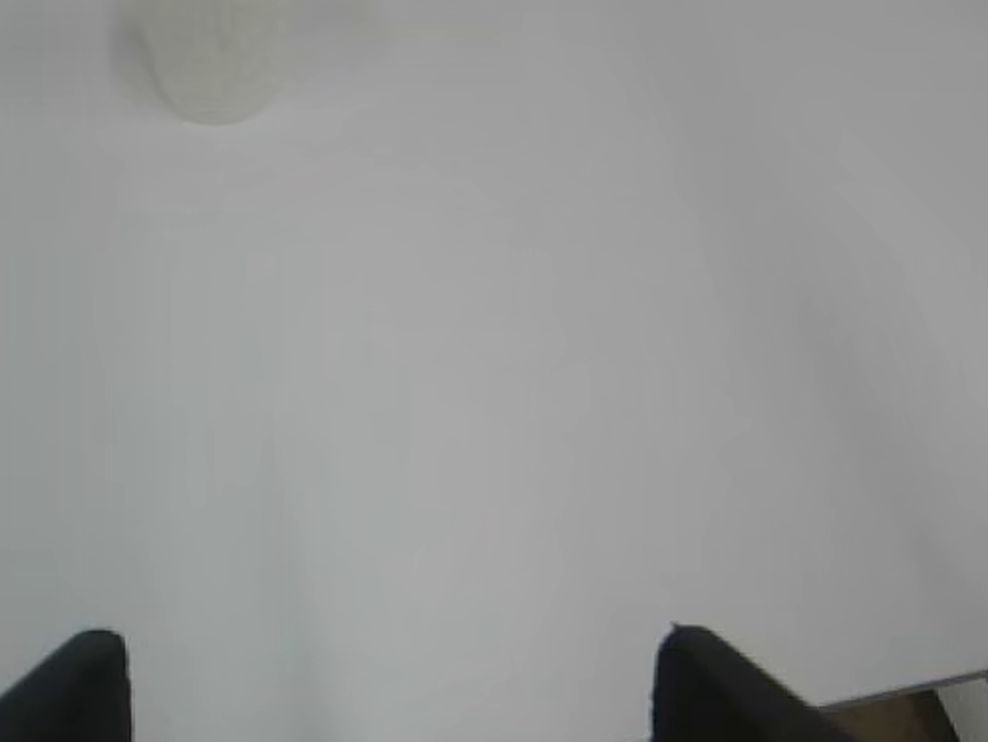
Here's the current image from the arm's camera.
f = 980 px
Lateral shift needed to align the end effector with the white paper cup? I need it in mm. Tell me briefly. 68 mm left, more or less.
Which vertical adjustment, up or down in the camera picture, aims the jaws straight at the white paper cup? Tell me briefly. Up in the wrist-cam view.
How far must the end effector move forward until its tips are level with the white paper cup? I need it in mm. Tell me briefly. Still 348 mm.
